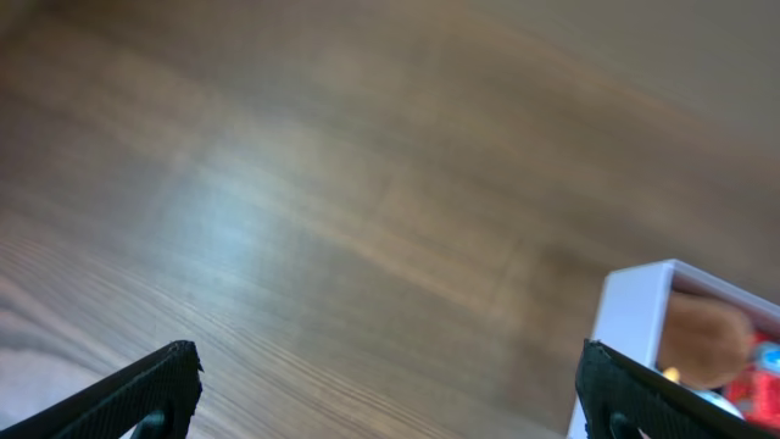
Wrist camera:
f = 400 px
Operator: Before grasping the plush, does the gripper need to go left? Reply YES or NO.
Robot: NO
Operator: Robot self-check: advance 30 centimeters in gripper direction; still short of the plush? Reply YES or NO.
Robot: NO
